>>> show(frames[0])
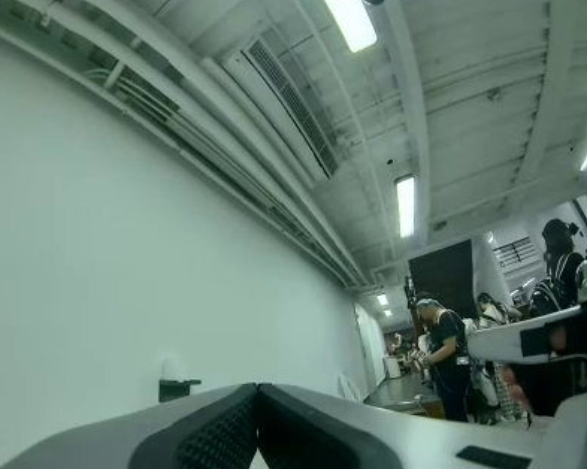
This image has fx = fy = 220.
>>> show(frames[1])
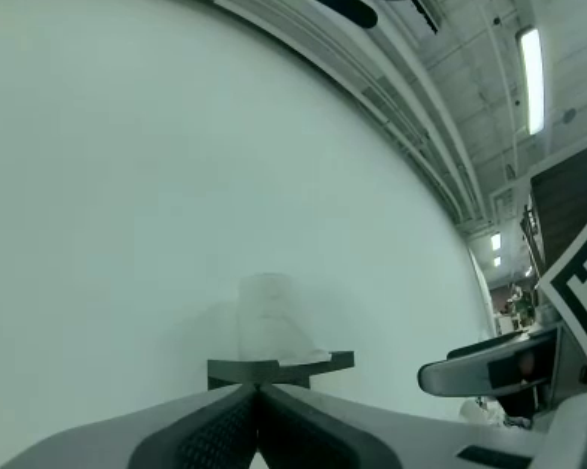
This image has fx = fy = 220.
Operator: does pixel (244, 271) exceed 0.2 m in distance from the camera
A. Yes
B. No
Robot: A. Yes
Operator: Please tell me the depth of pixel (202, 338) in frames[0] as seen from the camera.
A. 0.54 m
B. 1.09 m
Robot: B. 1.09 m
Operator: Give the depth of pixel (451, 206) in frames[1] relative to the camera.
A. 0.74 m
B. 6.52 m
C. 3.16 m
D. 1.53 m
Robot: C. 3.16 m
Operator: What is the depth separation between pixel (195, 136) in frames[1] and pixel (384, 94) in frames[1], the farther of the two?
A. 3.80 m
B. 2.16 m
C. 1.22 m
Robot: C. 1.22 m
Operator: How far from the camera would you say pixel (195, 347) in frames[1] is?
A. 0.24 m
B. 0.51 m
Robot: A. 0.24 m
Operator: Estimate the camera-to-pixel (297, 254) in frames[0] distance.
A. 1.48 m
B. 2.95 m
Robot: B. 2.95 m
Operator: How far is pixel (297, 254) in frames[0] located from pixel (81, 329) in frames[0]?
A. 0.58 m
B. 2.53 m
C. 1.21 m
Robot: B. 2.53 m
